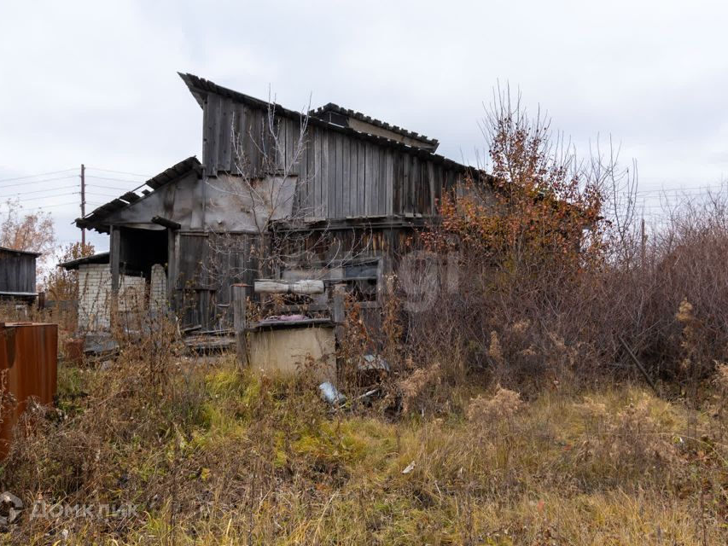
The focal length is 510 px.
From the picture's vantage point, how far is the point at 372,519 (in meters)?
3.38

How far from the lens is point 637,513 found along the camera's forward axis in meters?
3.17

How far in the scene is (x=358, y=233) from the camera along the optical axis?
12114 millimetres

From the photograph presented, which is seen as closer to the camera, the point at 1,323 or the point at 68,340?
the point at 1,323

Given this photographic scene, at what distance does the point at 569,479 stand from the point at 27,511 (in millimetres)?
3740

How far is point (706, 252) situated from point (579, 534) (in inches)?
251

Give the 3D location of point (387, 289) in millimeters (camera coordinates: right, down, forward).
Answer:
(329, 228, 6991)

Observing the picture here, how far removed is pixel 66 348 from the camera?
636 centimetres

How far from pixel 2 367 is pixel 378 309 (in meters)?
4.84

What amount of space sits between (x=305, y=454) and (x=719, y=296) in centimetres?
608

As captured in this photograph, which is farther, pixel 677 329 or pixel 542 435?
pixel 677 329

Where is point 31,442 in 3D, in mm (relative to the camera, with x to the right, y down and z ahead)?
(-2312, 1177, 3577)

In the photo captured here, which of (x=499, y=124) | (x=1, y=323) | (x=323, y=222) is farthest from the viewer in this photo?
(x=323, y=222)

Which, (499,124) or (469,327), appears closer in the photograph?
(469,327)

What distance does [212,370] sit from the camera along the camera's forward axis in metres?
6.17

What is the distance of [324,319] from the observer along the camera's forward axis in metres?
6.41

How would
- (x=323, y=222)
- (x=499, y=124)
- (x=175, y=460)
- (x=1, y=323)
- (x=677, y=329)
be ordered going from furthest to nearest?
1. (x=323, y=222)
2. (x=499, y=124)
3. (x=677, y=329)
4. (x=1, y=323)
5. (x=175, y=460)

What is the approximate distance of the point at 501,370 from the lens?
6474mm

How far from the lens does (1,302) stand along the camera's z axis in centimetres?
1801

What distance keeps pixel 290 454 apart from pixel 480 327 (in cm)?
423

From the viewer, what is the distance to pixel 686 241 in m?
8.21

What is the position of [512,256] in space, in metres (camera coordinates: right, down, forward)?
(2.46, -0.28, 8.40)

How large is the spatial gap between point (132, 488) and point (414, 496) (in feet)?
6.64
